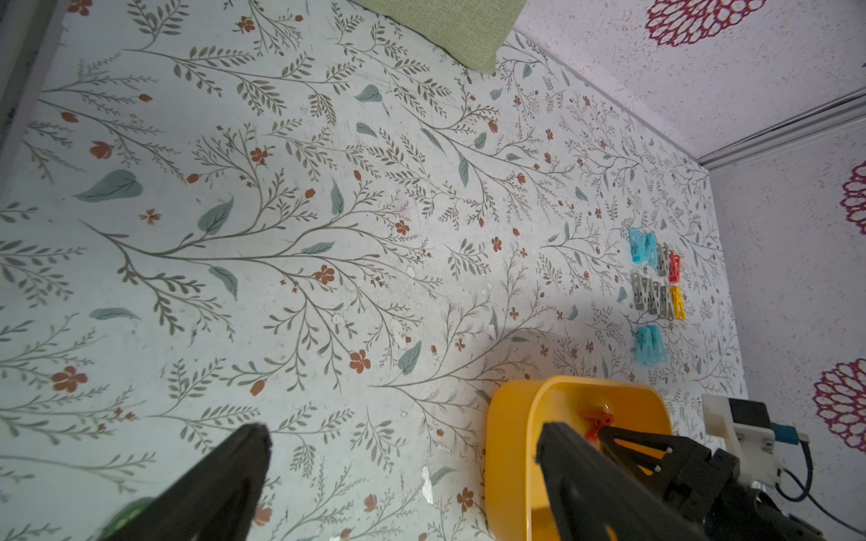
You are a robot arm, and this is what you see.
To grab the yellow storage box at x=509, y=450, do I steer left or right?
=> Looks like right.
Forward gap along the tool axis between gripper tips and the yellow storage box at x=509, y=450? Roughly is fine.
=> About 11 cm along the axis.
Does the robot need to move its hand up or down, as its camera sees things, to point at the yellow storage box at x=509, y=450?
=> Looks like down.
